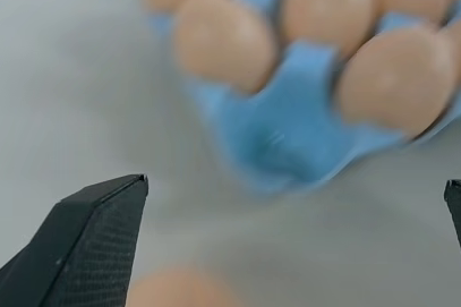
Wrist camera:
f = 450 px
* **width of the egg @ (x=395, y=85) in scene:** 4 centimetres
